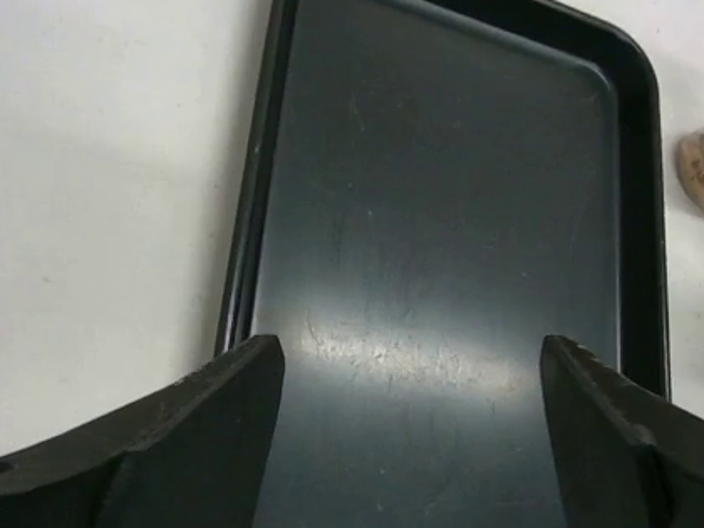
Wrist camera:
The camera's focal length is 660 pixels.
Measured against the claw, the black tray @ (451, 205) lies right.
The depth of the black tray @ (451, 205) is 354 mm.
